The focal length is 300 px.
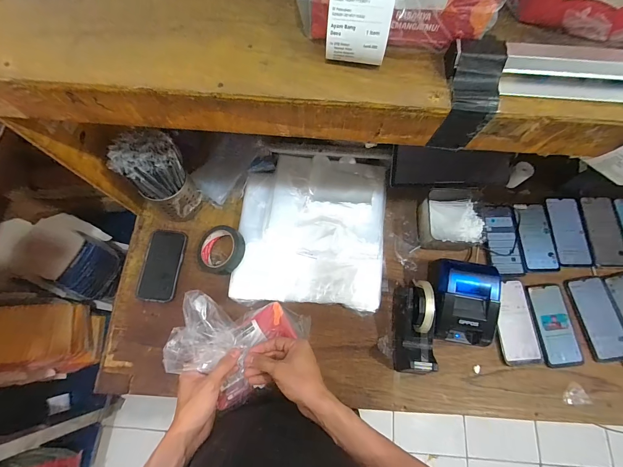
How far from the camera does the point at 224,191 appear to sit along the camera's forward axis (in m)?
0.684

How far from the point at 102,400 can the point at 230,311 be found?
957 millimetres

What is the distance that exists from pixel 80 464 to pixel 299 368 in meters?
1.210

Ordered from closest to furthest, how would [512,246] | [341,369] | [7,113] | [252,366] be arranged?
1. [7,113]
2. [252,366]
3. [341,369]
4. [512,246]

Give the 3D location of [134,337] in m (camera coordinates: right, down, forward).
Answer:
(-0.354, 0.208, 0.600)

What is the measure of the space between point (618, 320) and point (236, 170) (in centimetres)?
88.5

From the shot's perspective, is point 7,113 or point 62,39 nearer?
point 62,39

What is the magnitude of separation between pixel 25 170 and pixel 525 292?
5.774 feet

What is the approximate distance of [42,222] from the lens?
4.149 feet

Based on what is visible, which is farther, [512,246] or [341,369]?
[512,246]

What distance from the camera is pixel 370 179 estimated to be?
67.7cm

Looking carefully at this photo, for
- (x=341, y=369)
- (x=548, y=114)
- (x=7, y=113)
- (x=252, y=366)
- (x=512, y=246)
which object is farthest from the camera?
(x=512, y=246)

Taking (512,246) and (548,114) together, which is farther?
(512,246)

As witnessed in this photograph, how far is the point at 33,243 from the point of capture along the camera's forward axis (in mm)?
1237

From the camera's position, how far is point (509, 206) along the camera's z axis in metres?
0.710

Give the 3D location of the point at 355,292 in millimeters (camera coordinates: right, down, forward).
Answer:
(91, 123, 625)

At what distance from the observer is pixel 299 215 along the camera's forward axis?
2.107 ft

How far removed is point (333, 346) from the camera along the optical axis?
624 millimetres

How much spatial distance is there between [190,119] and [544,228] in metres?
0.776

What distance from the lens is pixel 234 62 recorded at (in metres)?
0.313

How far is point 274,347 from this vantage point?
49.5 cm

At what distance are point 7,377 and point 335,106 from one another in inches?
55.89

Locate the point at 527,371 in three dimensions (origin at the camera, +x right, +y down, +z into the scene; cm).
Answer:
(43.6, 28.0, 60.7)
